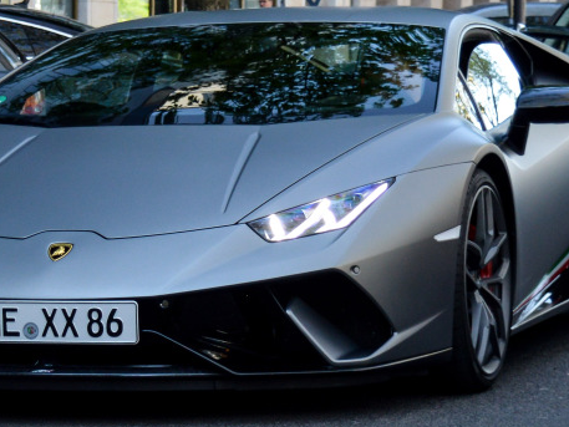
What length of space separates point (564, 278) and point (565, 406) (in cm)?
133

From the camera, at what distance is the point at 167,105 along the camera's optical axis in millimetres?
6600

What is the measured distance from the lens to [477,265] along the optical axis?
21.1ft

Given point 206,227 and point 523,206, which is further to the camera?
point 523,206

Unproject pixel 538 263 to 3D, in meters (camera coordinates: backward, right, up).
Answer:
(-7.14, 0.87, -0.17)

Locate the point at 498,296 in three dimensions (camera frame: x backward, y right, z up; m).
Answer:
(-6.62, 0.68, -0.27)

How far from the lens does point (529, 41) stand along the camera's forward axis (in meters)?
8.05

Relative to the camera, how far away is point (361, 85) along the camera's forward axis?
669 cm

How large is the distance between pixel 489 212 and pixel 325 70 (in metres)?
0.73

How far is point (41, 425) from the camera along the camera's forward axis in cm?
586

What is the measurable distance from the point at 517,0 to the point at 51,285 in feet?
46.9

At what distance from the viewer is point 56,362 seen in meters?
5.78

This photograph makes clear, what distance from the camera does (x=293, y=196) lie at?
19.3ft

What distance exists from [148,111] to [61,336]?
45.3 inches

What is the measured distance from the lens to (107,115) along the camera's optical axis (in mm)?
6591

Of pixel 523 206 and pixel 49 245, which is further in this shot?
pixel 523 206

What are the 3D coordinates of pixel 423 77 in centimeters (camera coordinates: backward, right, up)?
(-675, 46, 45)

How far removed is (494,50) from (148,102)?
155 centimetres

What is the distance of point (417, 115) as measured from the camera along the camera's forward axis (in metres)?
6.48

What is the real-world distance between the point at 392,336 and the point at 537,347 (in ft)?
5.97
